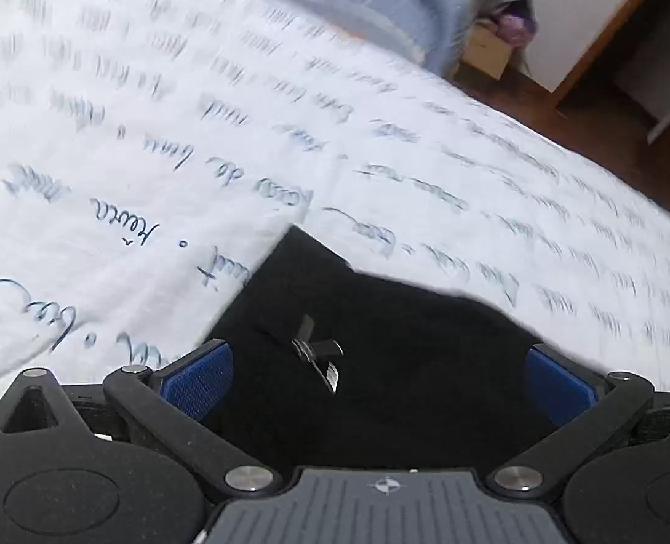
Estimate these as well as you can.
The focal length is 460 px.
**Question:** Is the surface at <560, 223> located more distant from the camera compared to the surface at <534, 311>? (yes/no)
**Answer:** yes

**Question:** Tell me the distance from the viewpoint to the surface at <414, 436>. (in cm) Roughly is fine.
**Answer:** 24 cm

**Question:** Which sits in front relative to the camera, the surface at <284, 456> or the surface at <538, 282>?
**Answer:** the surface at <284, 456>

